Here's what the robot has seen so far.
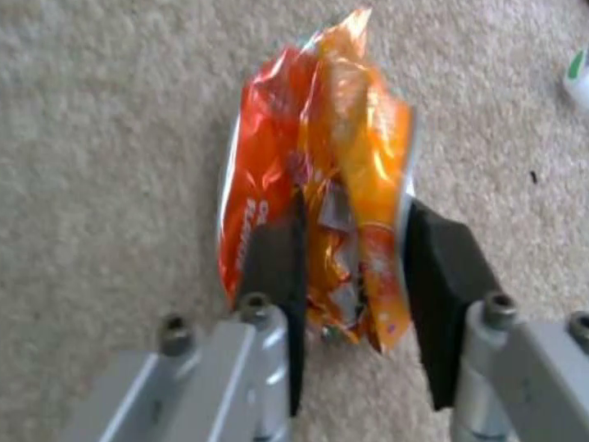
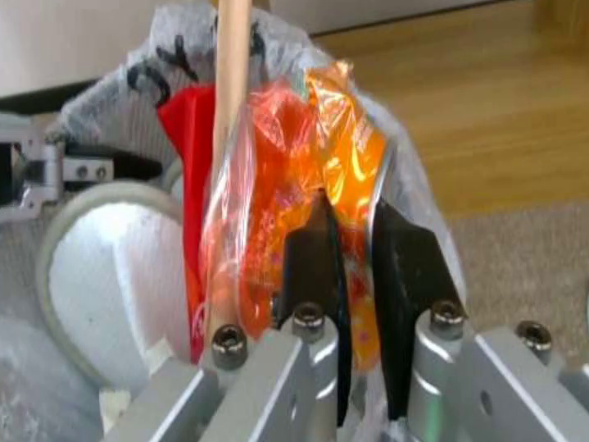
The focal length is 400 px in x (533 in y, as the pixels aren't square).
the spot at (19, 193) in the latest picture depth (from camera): 8.1 inches
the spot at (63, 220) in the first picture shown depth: 5.2 inches
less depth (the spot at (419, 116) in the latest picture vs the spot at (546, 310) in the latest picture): The spot at (546, 310) in the latest picture
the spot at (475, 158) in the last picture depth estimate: 21.2 inches
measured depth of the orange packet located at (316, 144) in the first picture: 5.0 inches
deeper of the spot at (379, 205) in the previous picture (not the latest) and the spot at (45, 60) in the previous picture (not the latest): The spot at (45, 60) in the previous picture (not the latest)
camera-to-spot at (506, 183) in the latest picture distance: 21.8 inches
